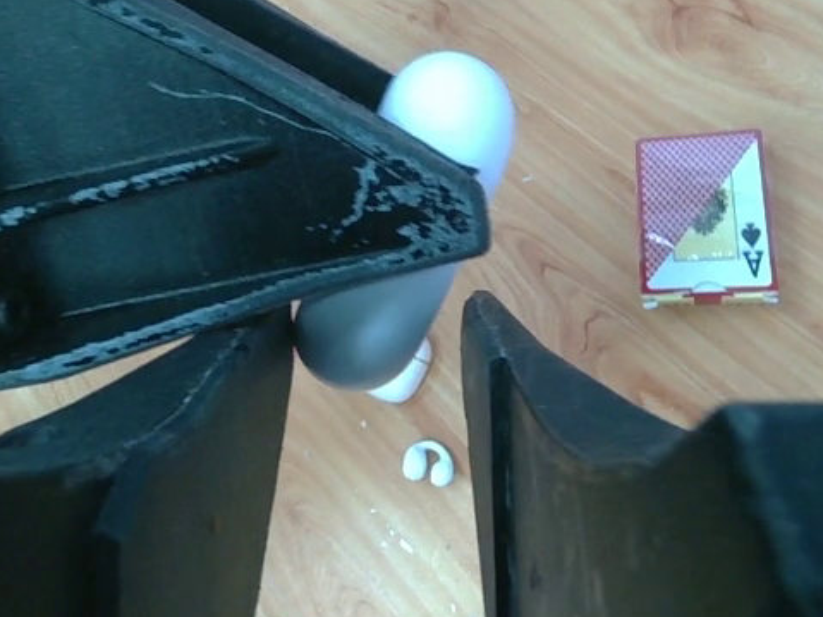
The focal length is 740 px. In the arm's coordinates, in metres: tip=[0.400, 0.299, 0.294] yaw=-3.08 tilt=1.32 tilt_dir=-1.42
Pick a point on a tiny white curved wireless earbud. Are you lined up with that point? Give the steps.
Tiny white curved wireless earbud: pixel (414, 461)
Going straight down, the gripper lands at: (375, 298)
Offset right in the image ≈ -0.081 m, ignoring height (the point only appears right of the landing spot because of the viewpoint)
Offset up in the image ≈ -0.004 m
Image right, in the arm's axes = (cos(yaw), sin(yaw)) = (cos(-3.08), sin(-3.08)) = (-0.998, -0.062)
Image up, in the arm's axes = (-sin(yaw), cos(yaw)) = (0.062, -0.998)
Move = offset right × image right + offset up × image up = -0.081 × (-0.998, -0.062) + (-0.004) × (0.062, -0.998) = (0.081, 0.009) m
Target = tip + move = (0.400, 0.299) + (0.081, 0.009) = (0.481, 0.308) m
Distance to move = √(0.081² + 0.009²) = 0.081 m
Lined up (within 0.02 m)? 0.081 ≥ 0.02, so no
